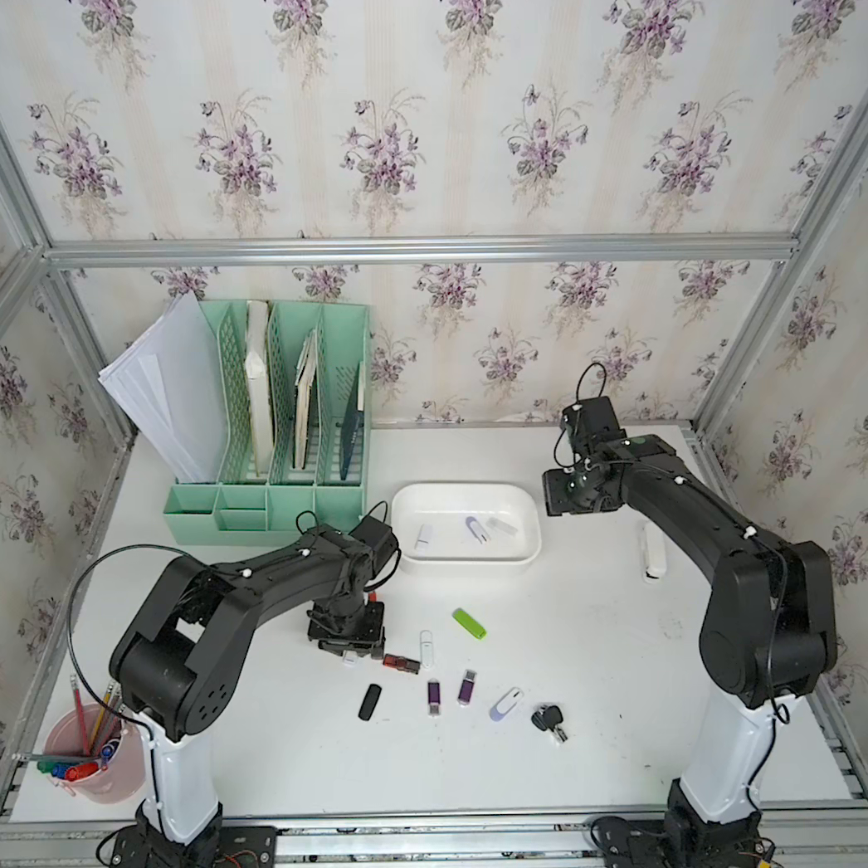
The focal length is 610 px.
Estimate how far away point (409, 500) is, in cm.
106.4
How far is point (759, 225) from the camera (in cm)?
97.1
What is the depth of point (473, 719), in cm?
86.8
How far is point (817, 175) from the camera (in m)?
0.908
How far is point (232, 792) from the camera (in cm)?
85.6
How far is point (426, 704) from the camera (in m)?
0.870
